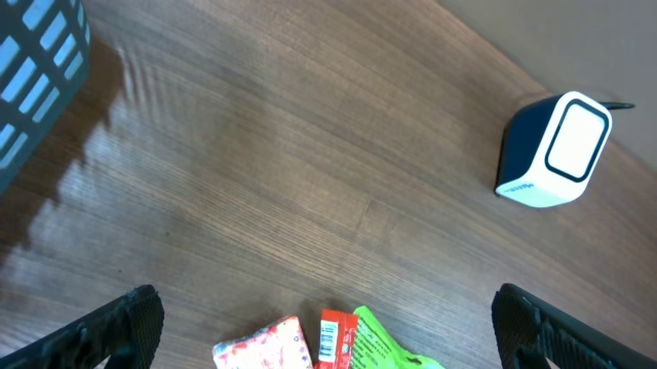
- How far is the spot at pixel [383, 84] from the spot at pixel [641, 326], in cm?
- Approximately 52.3cm
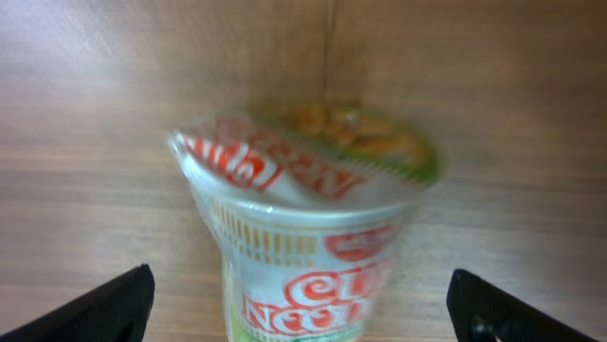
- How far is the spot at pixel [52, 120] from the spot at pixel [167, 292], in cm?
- Approximately 12.0cm
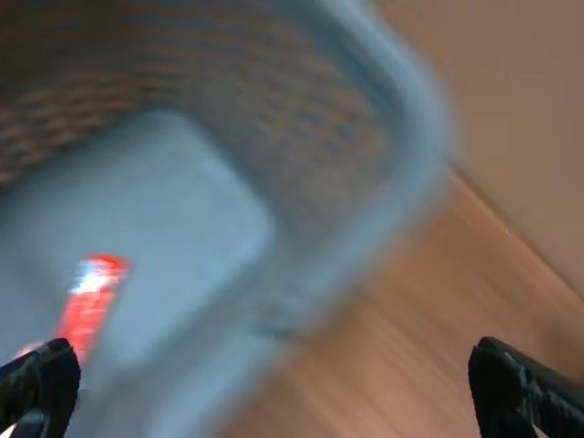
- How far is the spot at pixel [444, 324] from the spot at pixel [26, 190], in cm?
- Approximately 51.4cm
